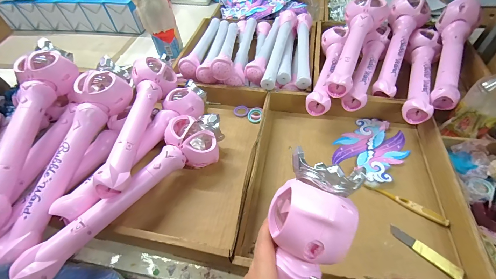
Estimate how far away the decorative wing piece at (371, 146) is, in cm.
48.7
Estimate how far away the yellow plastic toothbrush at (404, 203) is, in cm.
40.5
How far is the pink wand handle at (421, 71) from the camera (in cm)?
52.6
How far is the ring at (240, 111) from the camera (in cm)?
57.8
